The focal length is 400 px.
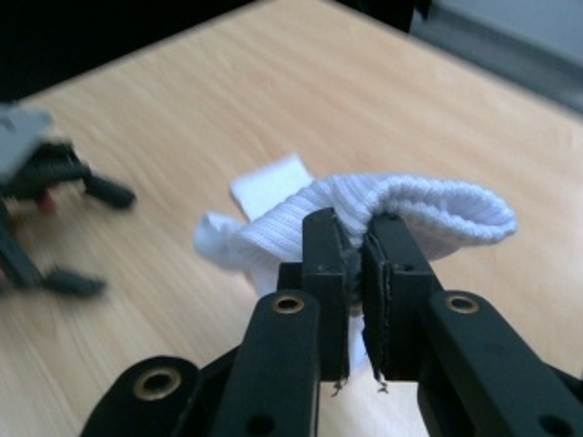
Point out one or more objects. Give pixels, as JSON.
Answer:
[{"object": "sock", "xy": [425, 206]}]

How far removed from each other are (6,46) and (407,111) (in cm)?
61.5

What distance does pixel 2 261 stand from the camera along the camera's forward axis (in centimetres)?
26.4

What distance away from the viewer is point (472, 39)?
1624 millimetres

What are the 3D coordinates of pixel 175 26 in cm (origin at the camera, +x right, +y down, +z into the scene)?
(-21.1, -35.3, 73.8)

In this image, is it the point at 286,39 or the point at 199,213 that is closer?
the point at 199,213

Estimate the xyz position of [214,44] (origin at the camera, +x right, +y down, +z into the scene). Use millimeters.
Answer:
(-99, -225, 516)

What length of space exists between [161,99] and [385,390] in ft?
1.24

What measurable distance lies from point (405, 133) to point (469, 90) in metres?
0.11

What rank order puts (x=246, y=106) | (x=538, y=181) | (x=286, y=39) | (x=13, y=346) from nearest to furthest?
(x=13, y=346) < (x=538, y=181) < (x=246, y=106) < (x=286, y=39)

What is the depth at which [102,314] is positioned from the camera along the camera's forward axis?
11.75 inches

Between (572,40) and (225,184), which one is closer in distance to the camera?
(225,184)

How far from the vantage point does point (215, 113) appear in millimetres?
432

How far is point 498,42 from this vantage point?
61.24 inches

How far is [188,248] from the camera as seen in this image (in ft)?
1.07

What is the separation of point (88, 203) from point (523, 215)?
383 millimetres

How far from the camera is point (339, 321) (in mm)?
79

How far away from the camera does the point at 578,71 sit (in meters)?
1.39
